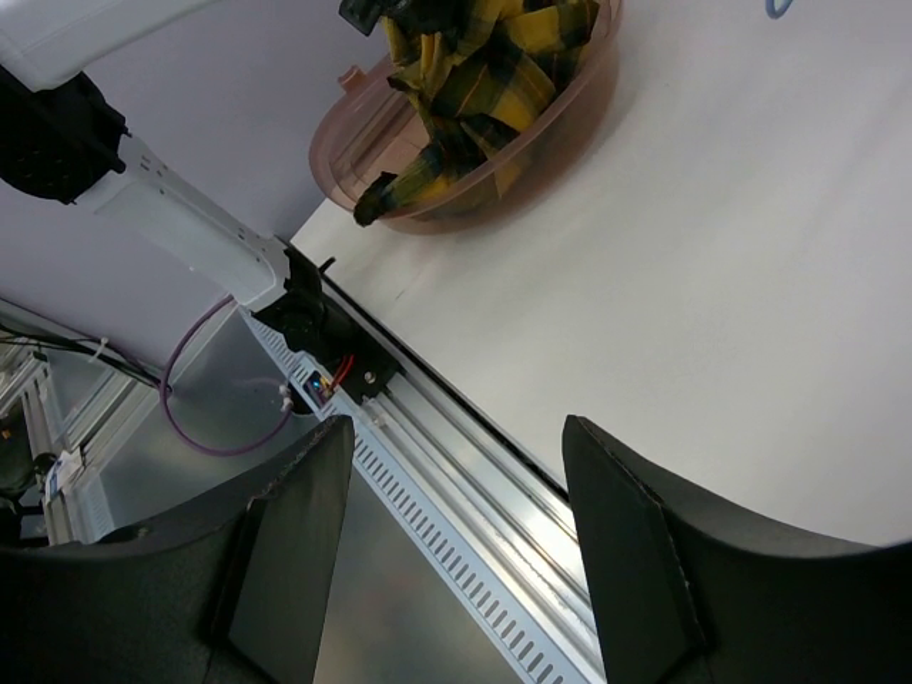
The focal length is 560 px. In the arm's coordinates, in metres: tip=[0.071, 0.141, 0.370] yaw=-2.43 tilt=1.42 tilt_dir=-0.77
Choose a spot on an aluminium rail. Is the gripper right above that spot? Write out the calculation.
Aluminium rail: at (470, 456)
Where the gripper would land: (689, 578)
Offset right in the image ≈ -0.185 m
Offset up in the image ≈ 0.127 m
Image right, in the arm's axes = (cos(yaw), sin(yaw)) = (cos(-2.43), sin(-2.43)) = (-0.757, -0.653)
Image up, in the arm's axes = (-sin(yaw), cos(yaw)) = (0.653, -0.757)
Move = offset right · image right + offset up · image up = -0.185 · (-0.757, -0.653) + 0.127 · (0.653, -0.757) = (0.223, 0.025) m
New position = tip + move = (0.071, 0.141) + (0.223, 0.025) = (0.294, 0.166) m
Distance to move = √(0.223² + 0.025²) = 0.224 m
Lined up (within 0.02 m)? 0.224 ≥ 0.02, so no
